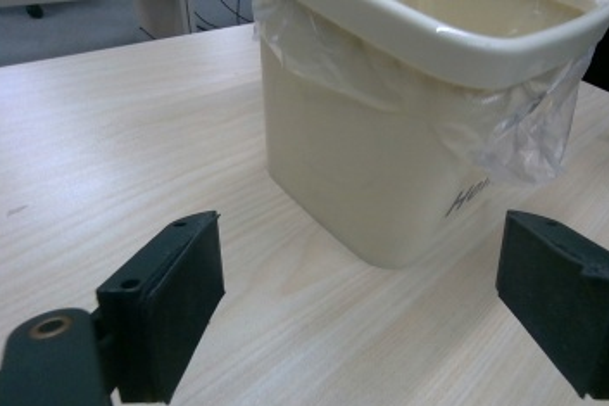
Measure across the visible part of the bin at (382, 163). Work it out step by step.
True size ≈ 18.7 cm
Opposite edges: (266, 134), (568, 134)
Apparent size = 568 - 266 = 302 px
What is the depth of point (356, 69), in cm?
16.7
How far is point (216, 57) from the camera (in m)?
0.419
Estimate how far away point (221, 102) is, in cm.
35.5
